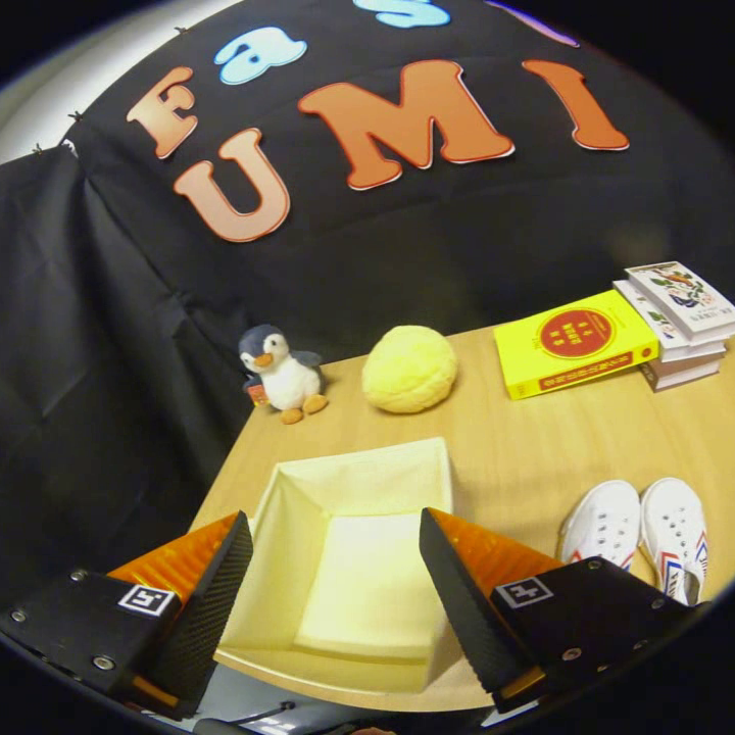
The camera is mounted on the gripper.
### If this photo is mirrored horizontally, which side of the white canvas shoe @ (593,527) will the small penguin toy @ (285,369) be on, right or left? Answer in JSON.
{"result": "right"}

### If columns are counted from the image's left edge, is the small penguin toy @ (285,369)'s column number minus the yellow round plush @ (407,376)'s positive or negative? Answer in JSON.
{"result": "negative"}

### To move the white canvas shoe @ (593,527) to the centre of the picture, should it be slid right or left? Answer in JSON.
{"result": "left"}

